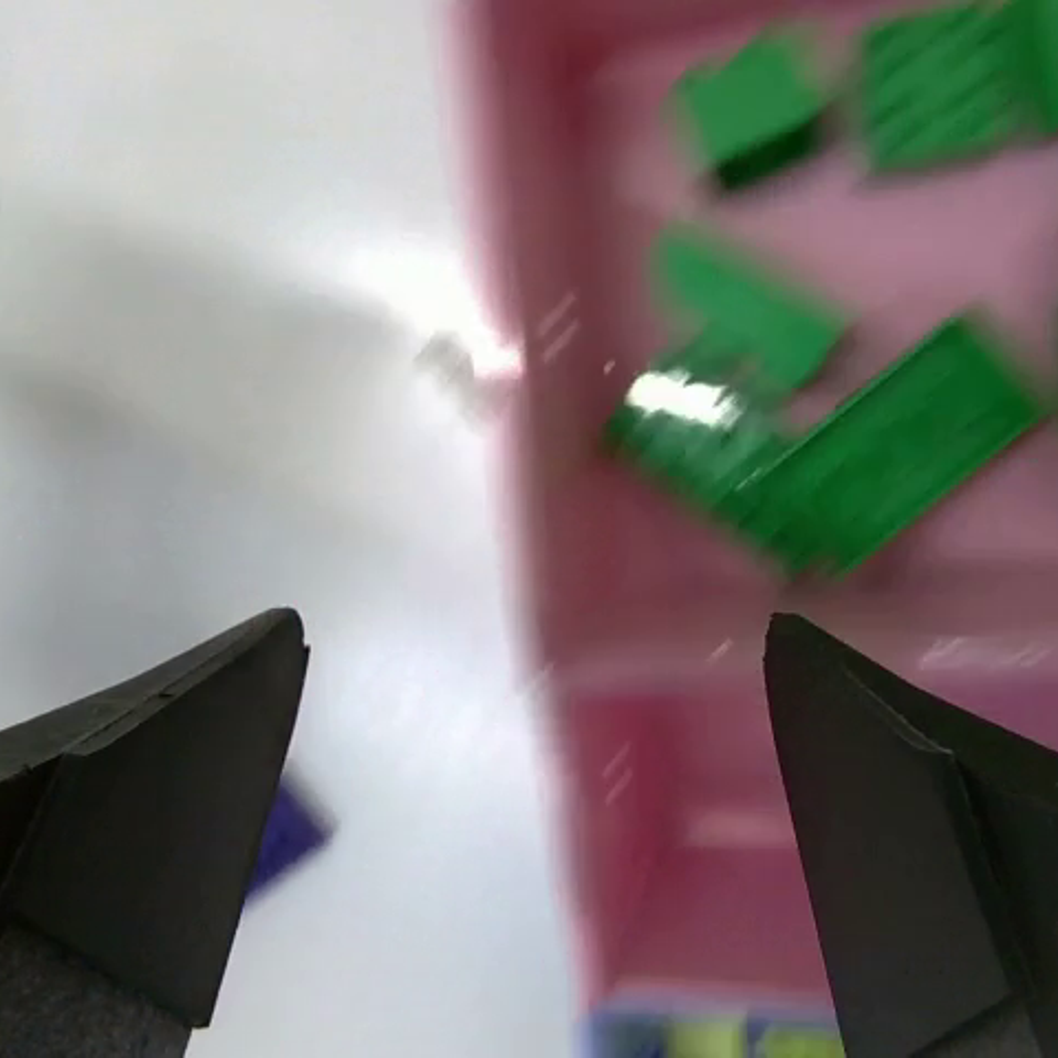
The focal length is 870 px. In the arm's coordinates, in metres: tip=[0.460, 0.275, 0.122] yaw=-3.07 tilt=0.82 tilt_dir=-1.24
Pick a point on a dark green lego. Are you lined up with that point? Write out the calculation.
Dark green lego: at (748, 109)
Where the gripper would land, going straight down: (639, 563)
Offset right in the image ≈ 0.031 m
Offset up in the image ≈ 0.107 m
Image right, in the arm's axes = (cos(yaw), sin(yaw)) = (cos(-3.07), sin(-3.07)) = (-0.997, -0.072)
Image up, in the arm's axes = (-sin(yaw), cos(yaw)) = (0.072, -0.997)
Move = offset right × image right + offset up × image up = 0.031 × (-0.997, -0.072) + 0.107 × (0.072, -0.997) = (-0.023, -0.109) m
Goal = tip + move = (0.460, 0.275) + (-0.023, -0.109) = (0.437, 0.166) m
Length of the move = √((-0.023)² + (-0.109)²) = 0.111 m
Lined up (within 0.02 m)? 0.111 ≥ 0.02, so no
